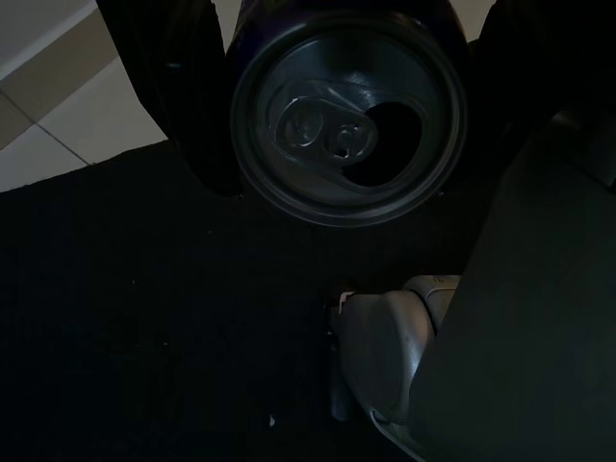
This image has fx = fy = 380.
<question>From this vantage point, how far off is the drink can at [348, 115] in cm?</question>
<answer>The z-distance from the camera to the drink can at [348, 115] is 7.6 cm.</answer>
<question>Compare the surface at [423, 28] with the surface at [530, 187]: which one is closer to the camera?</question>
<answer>From the camera's viewpoint, the closer of the surface at [423, 28] and the surface at [530, 187] is the surface at [423, 28].</answer>
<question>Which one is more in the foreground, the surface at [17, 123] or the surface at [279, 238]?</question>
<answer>Of the surface at [17, 123] and the surface at [279, 238], the shallower in depth is the surface at [279, 238].</answer>
